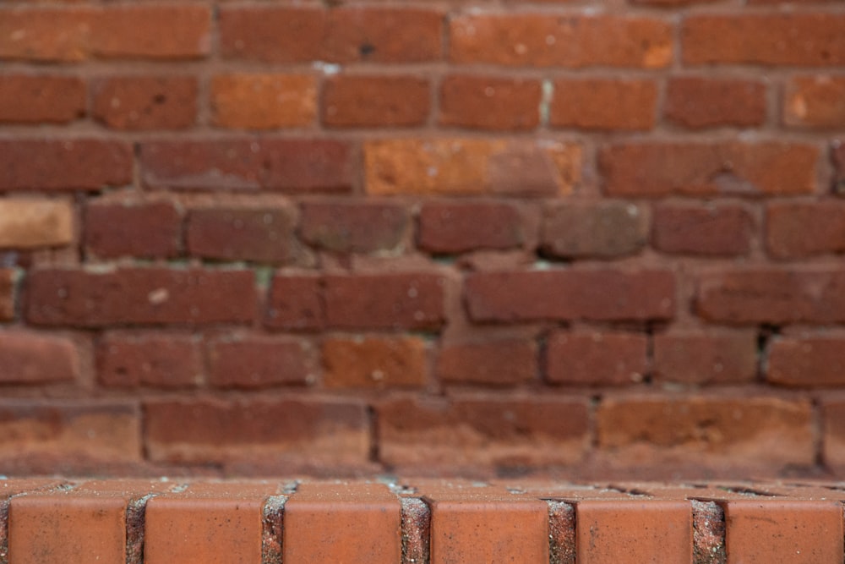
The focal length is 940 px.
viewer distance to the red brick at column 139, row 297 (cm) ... 88
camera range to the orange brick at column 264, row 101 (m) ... 0.89
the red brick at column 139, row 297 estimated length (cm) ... 22
